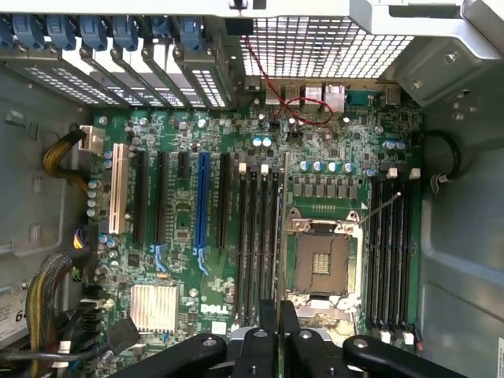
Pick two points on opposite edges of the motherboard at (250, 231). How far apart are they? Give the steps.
Physical size ≈ 30.8 cm
Edge pixels: (100, 243), (419, 218)
Size in pixels = √((419 − 100)² + (243 − 218)²) = 320 px
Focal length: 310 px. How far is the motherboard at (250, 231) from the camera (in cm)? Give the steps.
Depth = focal length × physical size ÷ size in pixels = 310 × 30.8 ÷ 320 = 29.8 cm
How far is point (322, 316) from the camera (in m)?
0.285
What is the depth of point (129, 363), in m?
0.307
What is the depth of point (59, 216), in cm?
27.9
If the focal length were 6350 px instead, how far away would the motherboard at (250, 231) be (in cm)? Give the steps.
Depth = focal length × physical size ÷ size in pixels = 6350 × 30.8 ÷ 320 = 611.2 cm
